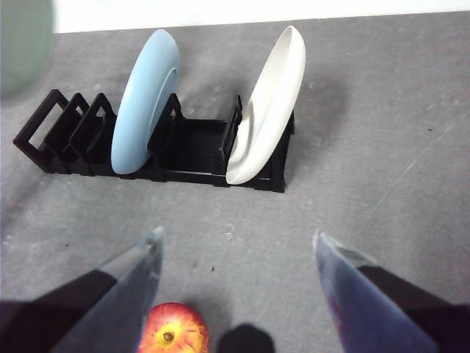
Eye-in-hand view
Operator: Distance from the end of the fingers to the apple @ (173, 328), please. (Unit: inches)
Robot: roughly 8.8 inches
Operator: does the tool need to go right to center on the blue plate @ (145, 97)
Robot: no
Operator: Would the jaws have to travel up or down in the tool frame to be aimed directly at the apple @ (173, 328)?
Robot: Move down.
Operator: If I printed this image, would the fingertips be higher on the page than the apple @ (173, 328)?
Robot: Yes.
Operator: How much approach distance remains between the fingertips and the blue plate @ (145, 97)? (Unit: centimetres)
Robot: The blue plate @ (145, 97) is 25.6 centimetres ahead.
